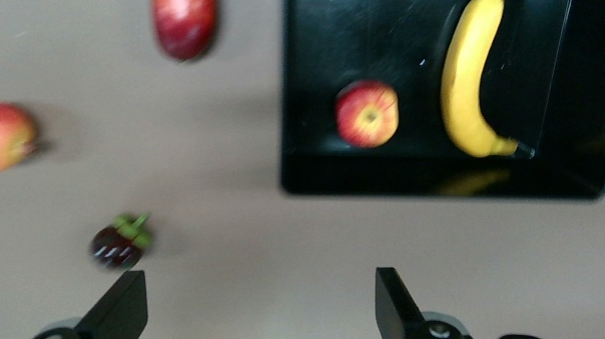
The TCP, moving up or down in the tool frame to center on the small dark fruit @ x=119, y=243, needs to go 94 mm down.
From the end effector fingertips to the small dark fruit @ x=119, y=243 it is 349 mm.
